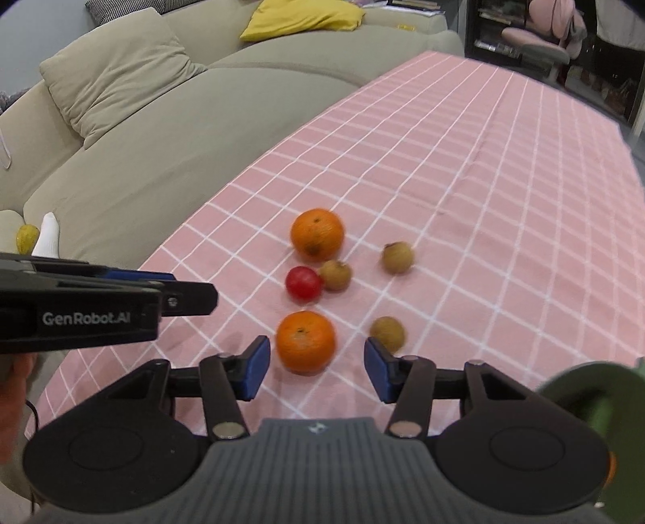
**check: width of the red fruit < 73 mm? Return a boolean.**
true

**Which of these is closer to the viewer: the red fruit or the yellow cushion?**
the red fruit

